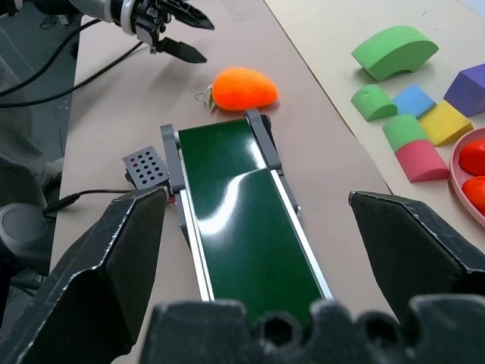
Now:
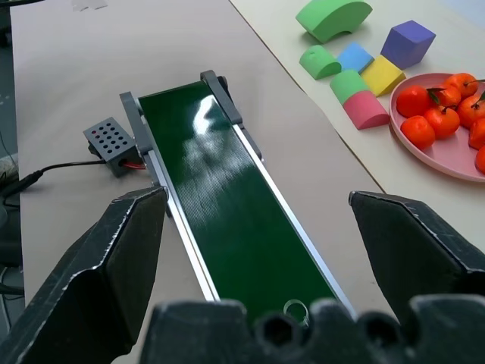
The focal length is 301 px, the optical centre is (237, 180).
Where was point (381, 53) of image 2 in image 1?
[445, 98]
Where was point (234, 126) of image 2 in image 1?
[272, 171]
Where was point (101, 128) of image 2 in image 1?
[139, 156]
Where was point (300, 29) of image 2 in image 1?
[355, 66]
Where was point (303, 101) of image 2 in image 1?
[351, 145]
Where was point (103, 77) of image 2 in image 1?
[151, 103]
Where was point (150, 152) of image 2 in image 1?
[181, 190]
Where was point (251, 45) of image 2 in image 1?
[301, 79]
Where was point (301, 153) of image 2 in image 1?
[342, 202]
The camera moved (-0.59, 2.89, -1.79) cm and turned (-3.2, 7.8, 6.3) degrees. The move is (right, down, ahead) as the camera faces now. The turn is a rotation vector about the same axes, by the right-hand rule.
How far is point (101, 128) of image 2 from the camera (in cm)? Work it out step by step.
In image 1: (139, 156)
Lens distortion: small
With the camera's turn undone = (139, 156) rotated by (3.2, -7.8, -6.3) degrees = (87, 151)
Parallax in y = 151 - 128 = 23 px
Pixels from centre = 151 - 180 = -29 px
Depth = (focal length · move down - pixels from centre · move ahead) / parallax = (301 · 2.89 - (-29) · (-1.79)) / 23 = (869.89 - 51.91) / 23 = 817.98 / 23 = 35.6 cm
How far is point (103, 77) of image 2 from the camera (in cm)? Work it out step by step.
In image 1: (151, 103)
Lens distortion: small
With the camera's turn undone = (151, 103) rotated by (3.2, -7.8, -6.3) degrees = (93, 93)
Parallax in y = 93 - 77 = 16 px
Pixels from centre = 93 - 180 = -87 px
Depth = (focal length · move down - pixels from centre · move ahead) / parallax = (301 · 2.89 - (-87) · (-1.79)) / 16 = (869.89 - 155.73) / 16 = 714.16 / 16 = 44.6 cm
